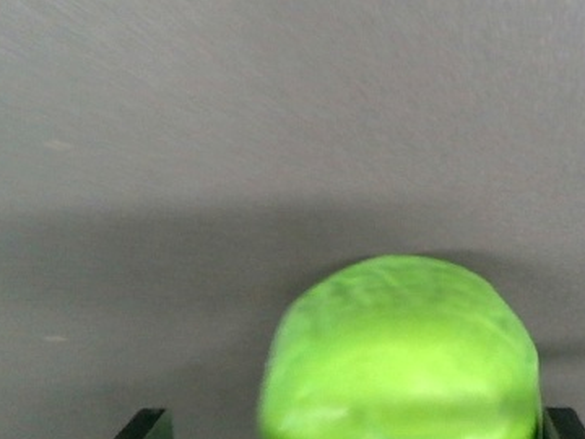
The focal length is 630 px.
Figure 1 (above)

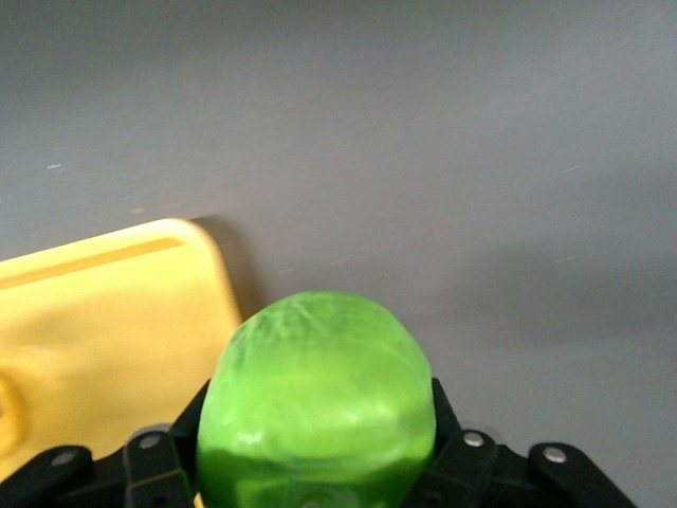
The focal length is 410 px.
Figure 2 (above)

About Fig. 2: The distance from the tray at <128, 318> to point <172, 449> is 271 millimeters.
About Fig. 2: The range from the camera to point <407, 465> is 106 millimeters.
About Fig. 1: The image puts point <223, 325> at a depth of 196 millimeters.
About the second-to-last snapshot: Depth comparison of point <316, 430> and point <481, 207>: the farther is point <481, 207>.
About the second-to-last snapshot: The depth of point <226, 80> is 182 millimeters.
